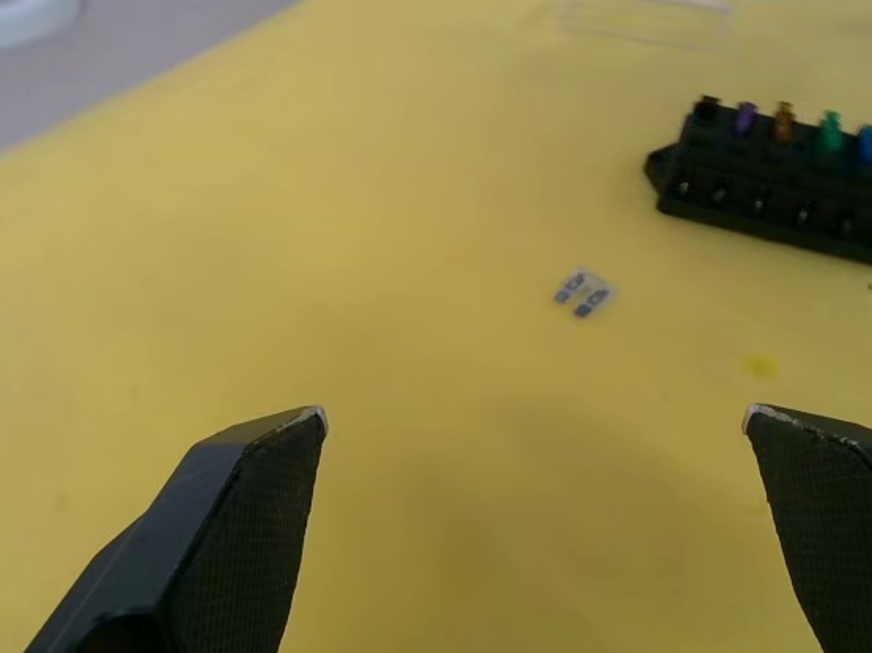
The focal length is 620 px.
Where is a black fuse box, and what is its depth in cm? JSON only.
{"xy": [817, 188], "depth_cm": 23.6}
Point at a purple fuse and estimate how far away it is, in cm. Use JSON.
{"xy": [748, 110], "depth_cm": 24.7}
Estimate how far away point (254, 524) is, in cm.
7.2
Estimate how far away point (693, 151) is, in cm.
24.4
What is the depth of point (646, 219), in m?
0.255
